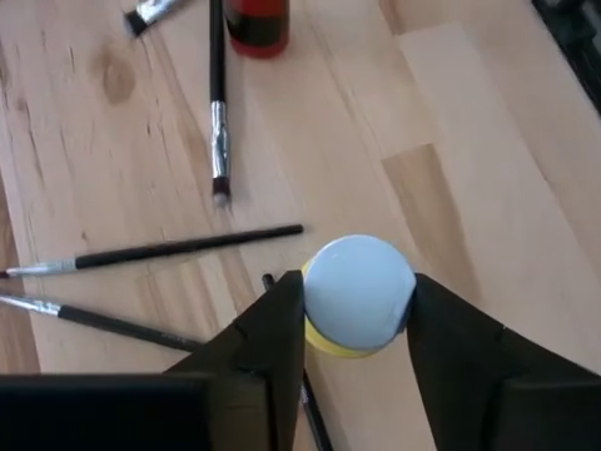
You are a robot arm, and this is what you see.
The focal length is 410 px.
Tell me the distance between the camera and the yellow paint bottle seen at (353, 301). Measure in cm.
Approx. 9.6 cm.
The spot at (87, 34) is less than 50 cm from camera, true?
Yes.
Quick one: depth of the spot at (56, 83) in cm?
Approx. 22.3 cm.
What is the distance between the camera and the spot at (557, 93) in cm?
Approx. 23.4 cm.
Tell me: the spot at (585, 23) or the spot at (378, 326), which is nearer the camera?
The spot at (378, 326).
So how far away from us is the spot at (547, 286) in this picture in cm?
Approx. 20.1 cm.
